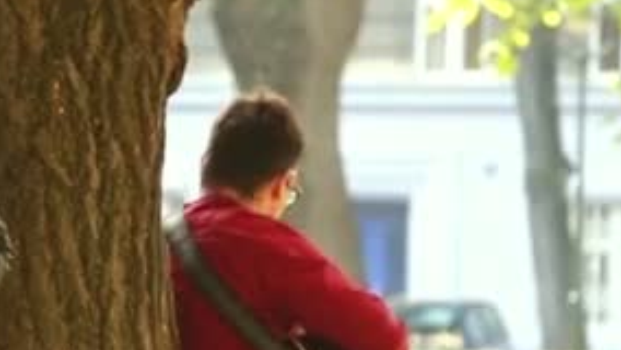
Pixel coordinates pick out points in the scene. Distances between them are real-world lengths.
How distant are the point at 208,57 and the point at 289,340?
4141cm

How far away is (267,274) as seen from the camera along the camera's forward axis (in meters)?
6.11

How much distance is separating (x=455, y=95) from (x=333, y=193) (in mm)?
22809

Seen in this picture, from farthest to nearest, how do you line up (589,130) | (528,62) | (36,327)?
(589,130) > (528,62) > (36,327)

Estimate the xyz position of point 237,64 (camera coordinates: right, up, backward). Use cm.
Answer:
(-63, 95, -2385)

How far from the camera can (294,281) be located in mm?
6092

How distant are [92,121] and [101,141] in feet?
0.15

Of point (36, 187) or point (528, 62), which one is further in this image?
point (528, 62)

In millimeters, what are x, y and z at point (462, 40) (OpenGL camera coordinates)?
(2579, 2282, -47091)

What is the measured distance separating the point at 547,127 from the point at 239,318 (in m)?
31.4

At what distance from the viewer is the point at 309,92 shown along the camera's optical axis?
23.9 meters

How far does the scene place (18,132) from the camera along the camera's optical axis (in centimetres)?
578

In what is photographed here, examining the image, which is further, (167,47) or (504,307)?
(504,307)

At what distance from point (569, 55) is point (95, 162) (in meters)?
35.1

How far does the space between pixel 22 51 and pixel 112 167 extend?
12.5 inches

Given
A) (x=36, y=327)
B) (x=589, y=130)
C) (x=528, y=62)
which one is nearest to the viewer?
(x=36, y=327)

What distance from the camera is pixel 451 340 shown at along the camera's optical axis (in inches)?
1505

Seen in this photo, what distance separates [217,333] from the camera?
6.12m

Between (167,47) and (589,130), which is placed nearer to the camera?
(167,47)

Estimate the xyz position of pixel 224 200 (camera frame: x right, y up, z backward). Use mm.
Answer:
(-196, -57, -6279)

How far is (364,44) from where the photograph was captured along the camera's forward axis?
4788 centimetres

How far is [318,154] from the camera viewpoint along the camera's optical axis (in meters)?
24.1

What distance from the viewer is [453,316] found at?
39552mm
